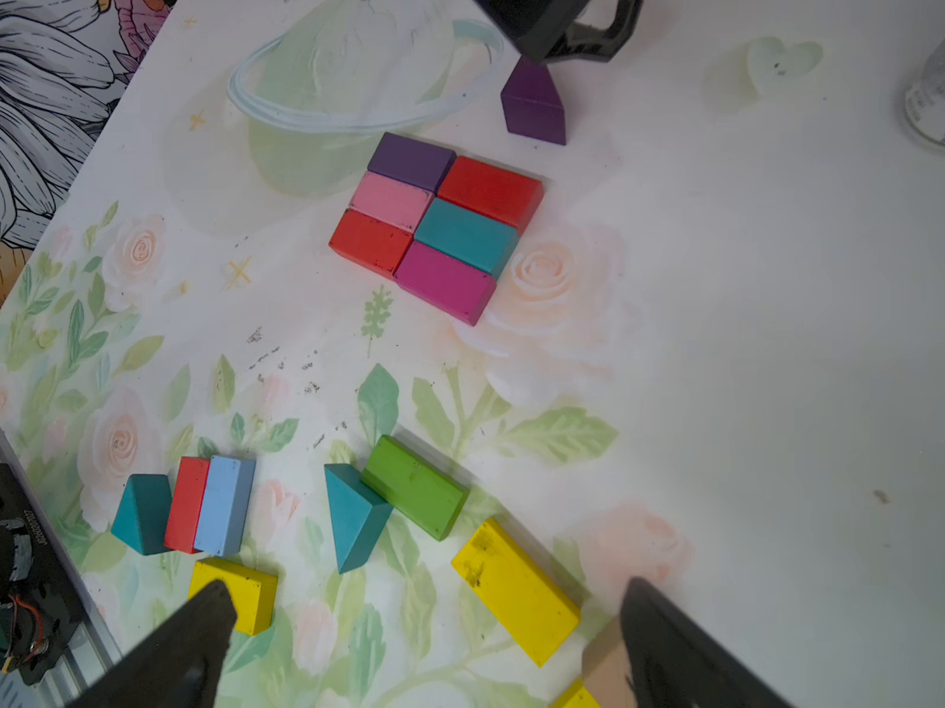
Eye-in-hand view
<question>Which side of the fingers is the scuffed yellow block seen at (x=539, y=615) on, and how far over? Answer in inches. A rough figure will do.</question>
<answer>2 inches to the right, roughly.</answer>
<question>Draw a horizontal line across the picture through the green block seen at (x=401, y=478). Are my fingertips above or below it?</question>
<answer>In the picture, the fingertips are below the green block seen at (x=401, y=478).</answer>
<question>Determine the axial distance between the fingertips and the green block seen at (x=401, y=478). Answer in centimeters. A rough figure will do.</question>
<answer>12 centimeters ahead.</answer>
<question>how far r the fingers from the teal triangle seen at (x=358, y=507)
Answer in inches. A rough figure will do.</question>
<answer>5 inches away.</answer>
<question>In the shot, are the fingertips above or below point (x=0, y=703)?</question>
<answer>The fingertips appear above point (x=0, y=703) in the shot.</answer>
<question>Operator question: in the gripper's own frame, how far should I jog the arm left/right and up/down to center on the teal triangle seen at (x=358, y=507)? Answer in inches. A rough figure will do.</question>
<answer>Move the gripper 2 inches to the left and 3 inches down.</answer>
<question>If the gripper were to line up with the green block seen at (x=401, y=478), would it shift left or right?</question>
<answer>The answer is left.</answer>
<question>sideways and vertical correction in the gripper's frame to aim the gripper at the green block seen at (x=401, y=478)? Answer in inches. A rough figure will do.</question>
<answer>In the gripper's frame, pointing the fingers straight at the green block seen at (x=401, y=478) calls for a shift of 1 inch to the left and 3 inches down.</answer>
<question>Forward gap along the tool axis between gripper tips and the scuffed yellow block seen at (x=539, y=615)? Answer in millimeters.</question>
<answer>60 millimeters ahead.</answer>
